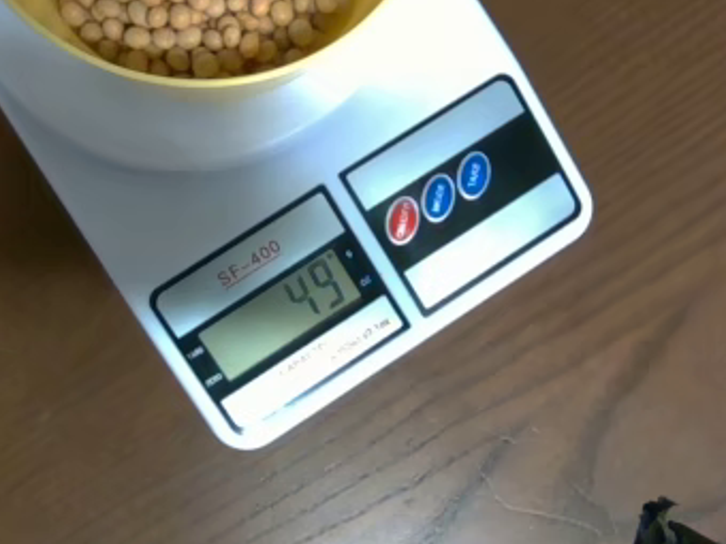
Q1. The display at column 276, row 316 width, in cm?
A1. Roughly 1.8 cm.

